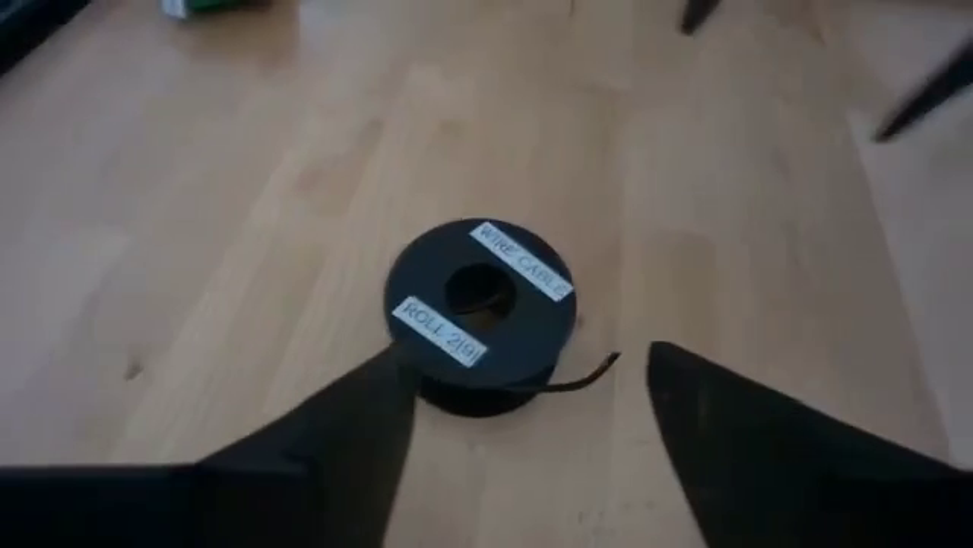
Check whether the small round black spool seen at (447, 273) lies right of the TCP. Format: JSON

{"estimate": false}

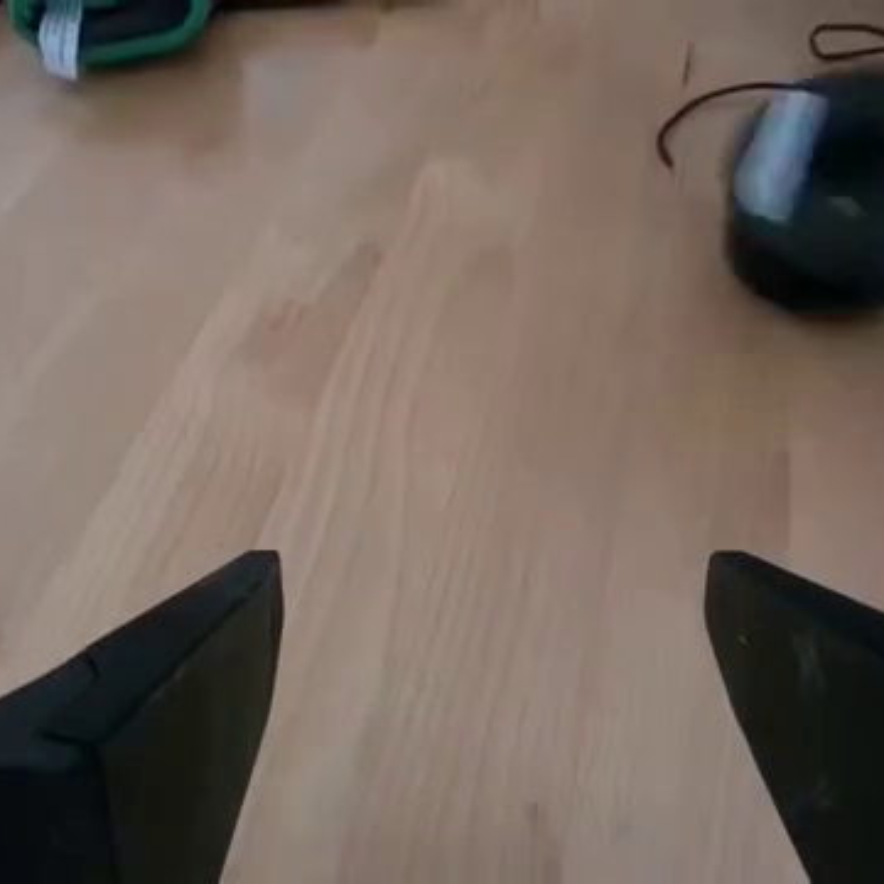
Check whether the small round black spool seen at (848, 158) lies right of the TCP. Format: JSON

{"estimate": true}

